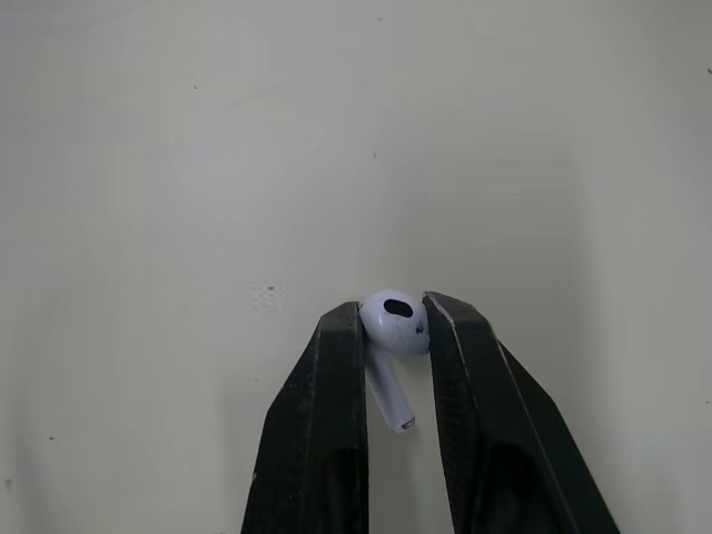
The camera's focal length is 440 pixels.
How far from the camera would you say the point at (343,407) is? [m] about 0.065 m
I'm trying to figure out if the white earbud at pixel (395,326) or the point at (561,248) is closer to the camera. Which? the white earbud at pixel (395,326)
How far is the point at (343,407) to the point at (583,258)? [m] about 0.081 m
If you stretched a string from the point at (223,426) straight to the white earbud at pixel (395,326), how long would it be? [m] about 0.049 m
Let me know the depth of the point at (510,406). [m] about 0.064 m
distance camera the point at (223,426)
[m] about 0.102 m
is the point at (586,259) further away than 0.2 m from cam
Answer yes or no. no
Estimate how far from the lens the point at (416,241) is. [m] about 0.110 m
